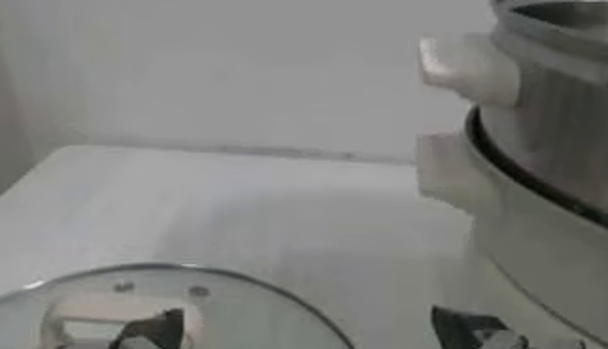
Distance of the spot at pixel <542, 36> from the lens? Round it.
Around 27 centimetres
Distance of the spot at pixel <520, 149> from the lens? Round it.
Around 30 centimetres
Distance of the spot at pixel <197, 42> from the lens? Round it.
Around 66 centimetres
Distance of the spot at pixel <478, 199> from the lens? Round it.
Around 32 centimetres
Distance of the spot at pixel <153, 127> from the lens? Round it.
Around 70 centimetres
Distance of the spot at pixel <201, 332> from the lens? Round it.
Around 32 centimetres
